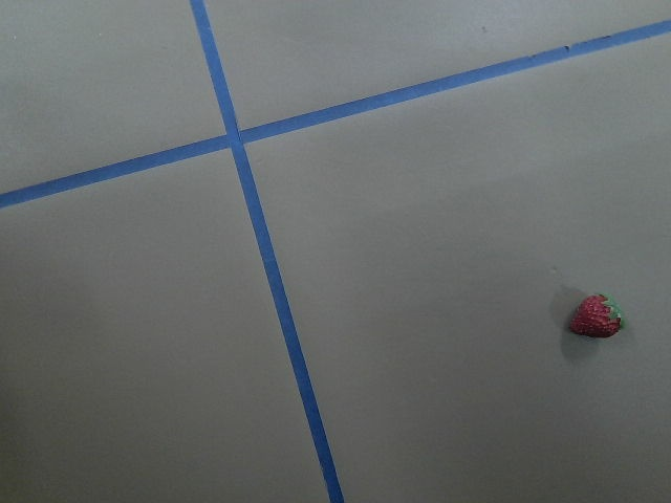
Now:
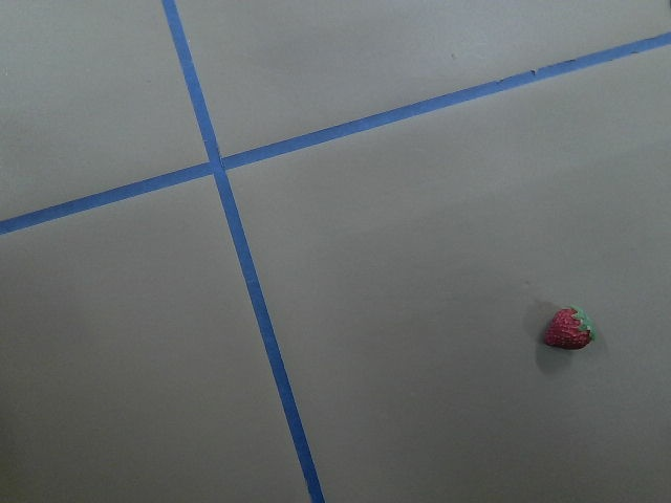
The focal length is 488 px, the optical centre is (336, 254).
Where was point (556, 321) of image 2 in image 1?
[584, 308]
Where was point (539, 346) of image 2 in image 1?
[565, 334]
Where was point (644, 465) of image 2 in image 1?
[668, 458]
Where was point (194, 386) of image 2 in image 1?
[208, 367]
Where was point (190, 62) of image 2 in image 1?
[207, 28]
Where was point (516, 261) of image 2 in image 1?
[544, 245]
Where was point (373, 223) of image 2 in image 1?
[397, 203]
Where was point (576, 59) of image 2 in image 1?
[611, 35]
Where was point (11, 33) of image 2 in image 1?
out of view
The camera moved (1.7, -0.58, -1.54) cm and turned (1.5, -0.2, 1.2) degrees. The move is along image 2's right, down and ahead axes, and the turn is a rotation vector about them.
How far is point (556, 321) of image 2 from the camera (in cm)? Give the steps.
Same point in image 1: (584, 308)
Lens distortion: small
With the camera's turn undone = (584, 308) rotated by (-1.5, 0.2, -1.2) degrees = (588, 316)
Disparity in x = 588 - 556 = 32 px
Pixels from centre = 588 - 336 = 252 px
Depth = (focal length * move right - pixels from centre * move ahead) / disparity = (488 * 1.7 - 252 * (-1.54)) / 32 = (829.6 - (-388.08)) / 32 = 1217.68 / 32 = 38.1 cm
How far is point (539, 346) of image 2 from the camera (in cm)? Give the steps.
Same point in image 1: (565, 334)
Lens distortion: small
With the camera's turn undone = (565, 334) rotated by (-1.5, 0.2, -1.2) degrees = (570, 342)
Disparity in x = 570 - 539 = 31 px
Pixels from centre = 570 - 336 = 234 px
Depth = (focal length * move right - pixels from centre * move ahead) / disparity = (488 * 1.7 - 234 * (-1.54)) / 31 = (829.6 - (-360.36)) / 31 = 1189.96 / 31 = 38.4 cm
